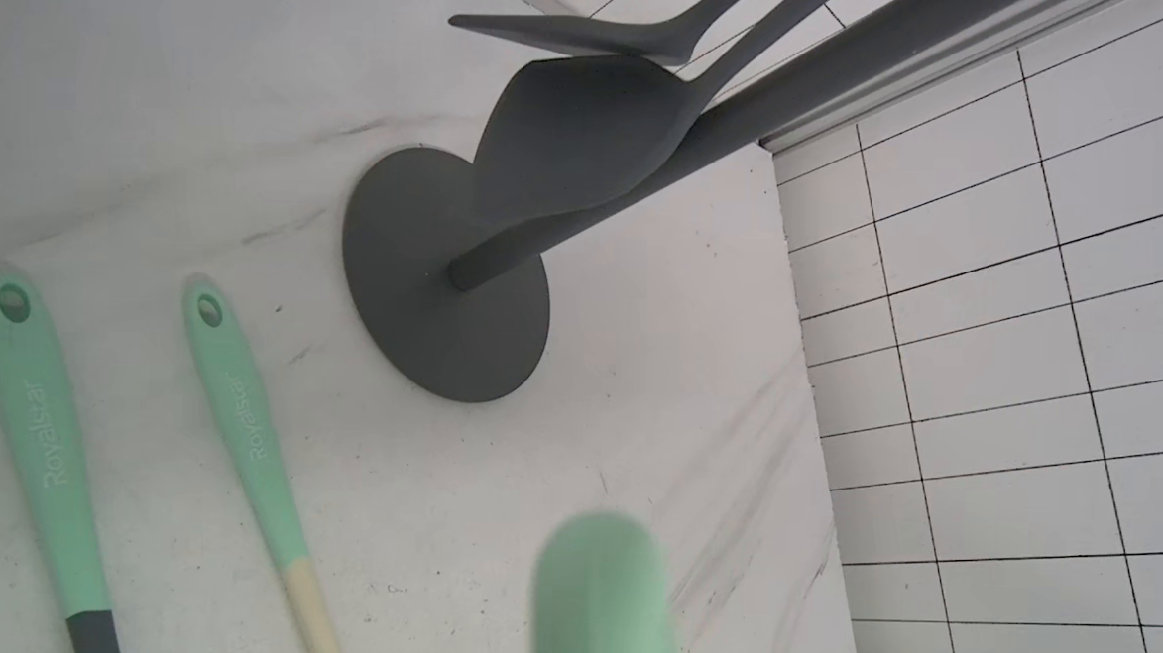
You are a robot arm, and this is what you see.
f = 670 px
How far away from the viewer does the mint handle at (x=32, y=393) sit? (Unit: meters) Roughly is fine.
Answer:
In this image, the depth of the mint handle at (x=32, y=393) is roughly 0.22 m.
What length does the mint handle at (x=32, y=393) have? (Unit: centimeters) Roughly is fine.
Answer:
The maximum extent of the mint handle at (x=32, y=393) is roughly 11 cm.
